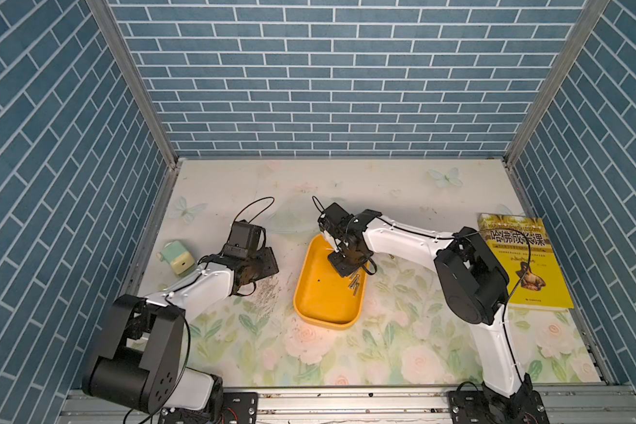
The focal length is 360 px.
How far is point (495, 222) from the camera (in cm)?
102.9
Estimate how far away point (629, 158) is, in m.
0.786
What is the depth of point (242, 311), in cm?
89.5
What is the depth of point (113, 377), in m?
0.433
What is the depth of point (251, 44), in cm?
95.3
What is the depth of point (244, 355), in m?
0.827
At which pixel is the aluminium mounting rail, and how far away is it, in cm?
(572, 409), 77.0 cm
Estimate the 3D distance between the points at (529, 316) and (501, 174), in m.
0.496
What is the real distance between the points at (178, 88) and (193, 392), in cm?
81.8
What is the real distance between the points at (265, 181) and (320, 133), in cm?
24.3
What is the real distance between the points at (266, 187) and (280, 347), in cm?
50.6
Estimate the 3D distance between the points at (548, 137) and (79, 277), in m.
1.310
